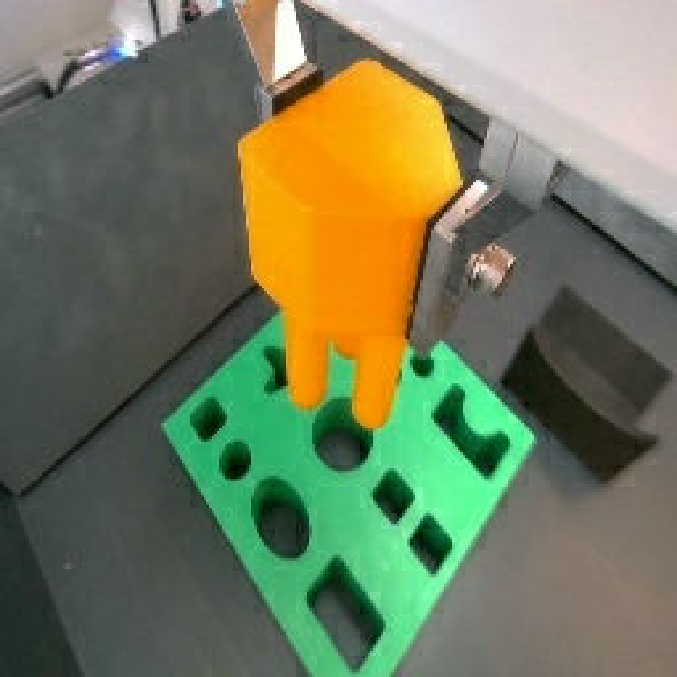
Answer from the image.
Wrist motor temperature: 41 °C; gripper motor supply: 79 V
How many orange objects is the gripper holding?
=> One
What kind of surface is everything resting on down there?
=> A flat, dark grey surface
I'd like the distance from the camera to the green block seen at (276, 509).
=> Approx. 37.6 cm
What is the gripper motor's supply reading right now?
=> 79 V
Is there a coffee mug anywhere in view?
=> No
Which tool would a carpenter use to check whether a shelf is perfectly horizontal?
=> A spirit level
